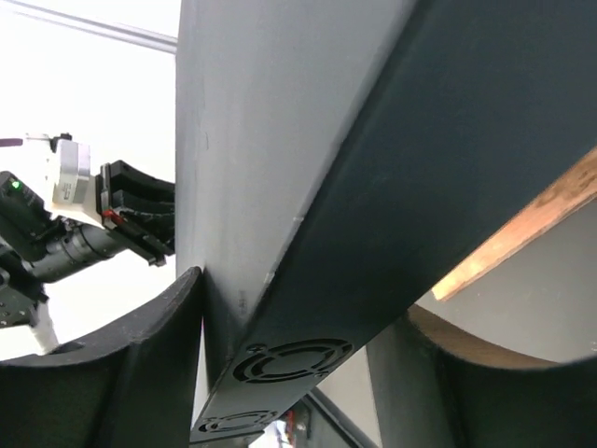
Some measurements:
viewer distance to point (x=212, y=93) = 5.4 inches.
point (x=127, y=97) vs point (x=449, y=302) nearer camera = Point (x=449, y=302).
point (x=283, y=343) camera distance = 3.6 inches.
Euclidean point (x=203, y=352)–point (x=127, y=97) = 36.2 inches.
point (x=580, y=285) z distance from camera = 11.8 inches.
